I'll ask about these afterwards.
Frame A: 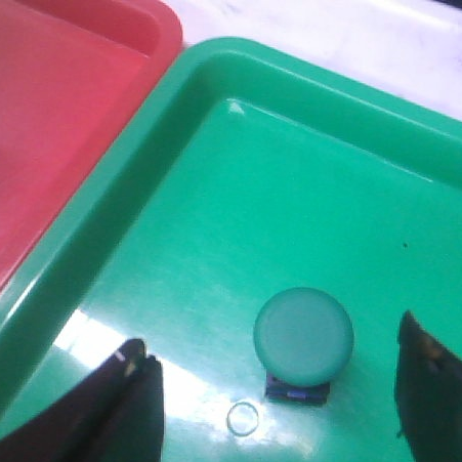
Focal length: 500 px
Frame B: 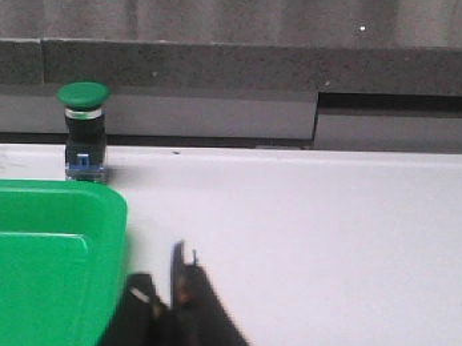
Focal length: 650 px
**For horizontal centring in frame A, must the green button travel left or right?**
left

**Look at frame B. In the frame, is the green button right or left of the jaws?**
left

